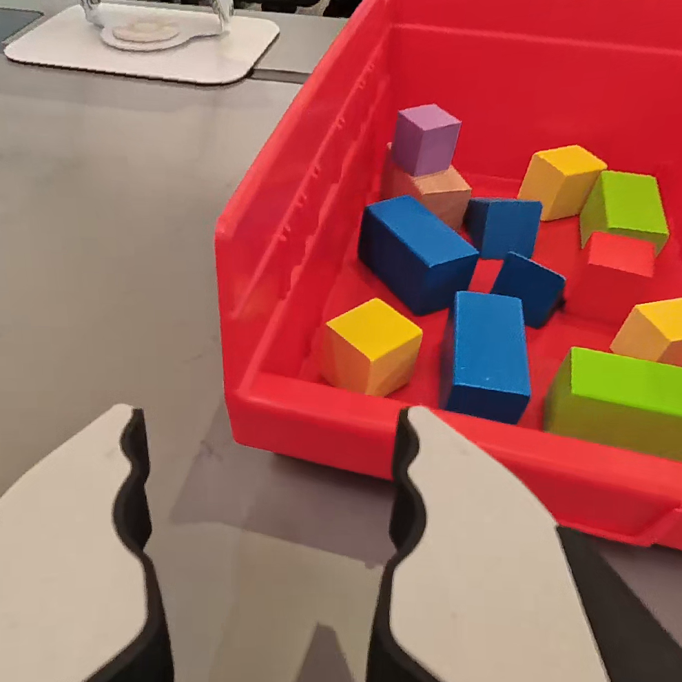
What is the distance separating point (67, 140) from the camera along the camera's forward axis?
1.386 feet

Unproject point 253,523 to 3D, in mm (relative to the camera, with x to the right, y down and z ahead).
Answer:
(-34, 71, 200)

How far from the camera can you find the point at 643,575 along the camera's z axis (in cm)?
20.1

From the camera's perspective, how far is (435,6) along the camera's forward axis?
1.218ft

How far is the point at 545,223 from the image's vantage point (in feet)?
1.23

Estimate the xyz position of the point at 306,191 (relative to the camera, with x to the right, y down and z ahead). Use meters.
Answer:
(-0.015, -0.054, 0.232)

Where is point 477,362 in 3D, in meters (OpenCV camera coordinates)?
(0.053, 0.012, 0.233)

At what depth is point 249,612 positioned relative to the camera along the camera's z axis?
174 mm

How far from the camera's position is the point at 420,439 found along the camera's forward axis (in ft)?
0.37

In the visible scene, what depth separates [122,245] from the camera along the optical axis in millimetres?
331

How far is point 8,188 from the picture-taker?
36.8 centimetres

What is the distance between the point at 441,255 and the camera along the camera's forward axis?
0.940 ft
